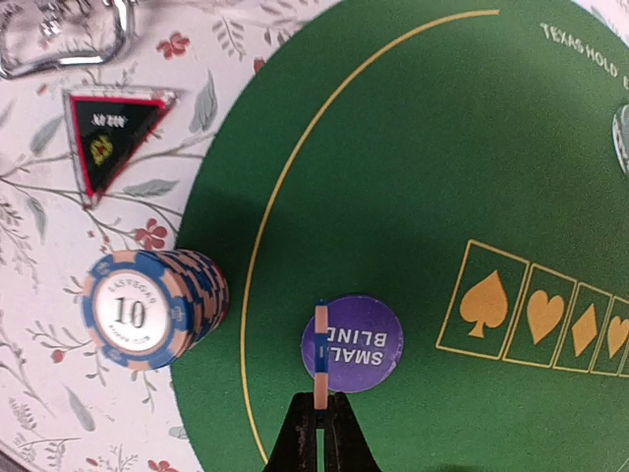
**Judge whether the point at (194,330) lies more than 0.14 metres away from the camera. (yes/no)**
no

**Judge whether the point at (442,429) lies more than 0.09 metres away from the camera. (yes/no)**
yes

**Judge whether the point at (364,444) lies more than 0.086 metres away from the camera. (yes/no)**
no

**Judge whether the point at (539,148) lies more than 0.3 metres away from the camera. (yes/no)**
no

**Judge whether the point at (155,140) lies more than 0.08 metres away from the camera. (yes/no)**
yes

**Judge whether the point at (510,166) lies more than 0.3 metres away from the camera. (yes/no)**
no

